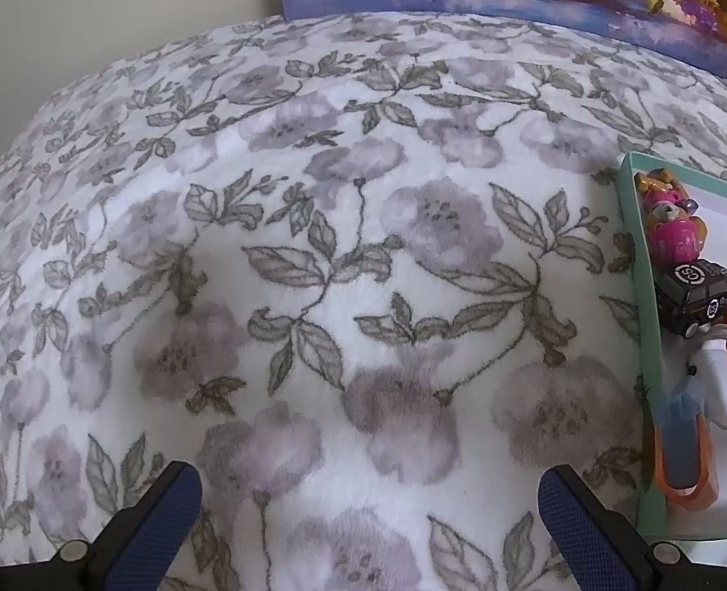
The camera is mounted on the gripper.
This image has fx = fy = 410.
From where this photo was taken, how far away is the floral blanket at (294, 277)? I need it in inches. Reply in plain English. 9 inches, roughly.
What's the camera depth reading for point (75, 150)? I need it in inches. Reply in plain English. 15 inches, roughly.
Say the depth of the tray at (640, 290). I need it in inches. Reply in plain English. Approximately 7 inches.
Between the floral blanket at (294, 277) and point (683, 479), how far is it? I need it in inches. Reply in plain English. Best guess: 9 inches.
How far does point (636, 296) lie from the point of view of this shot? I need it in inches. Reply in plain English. Roughly 8 inches from the viewpoint.
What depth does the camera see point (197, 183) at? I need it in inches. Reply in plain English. About 11 inches.
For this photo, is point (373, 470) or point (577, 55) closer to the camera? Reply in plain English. Pretty sure it's point (373, 470).
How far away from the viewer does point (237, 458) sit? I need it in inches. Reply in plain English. It's roughly 7 inches from the lens.
